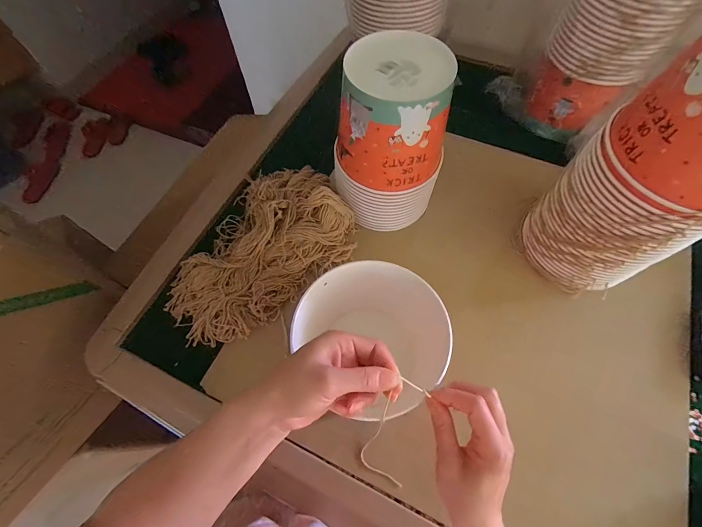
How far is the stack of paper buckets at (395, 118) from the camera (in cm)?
43.8
